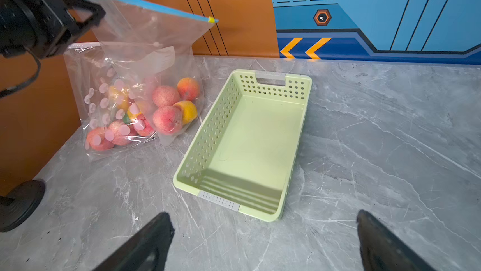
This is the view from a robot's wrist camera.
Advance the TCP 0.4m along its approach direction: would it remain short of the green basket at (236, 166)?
No.
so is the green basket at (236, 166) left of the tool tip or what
Yes.
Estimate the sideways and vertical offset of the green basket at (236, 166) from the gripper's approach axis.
0.064m to the left and 0.202m down.
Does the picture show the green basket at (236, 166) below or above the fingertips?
Above.
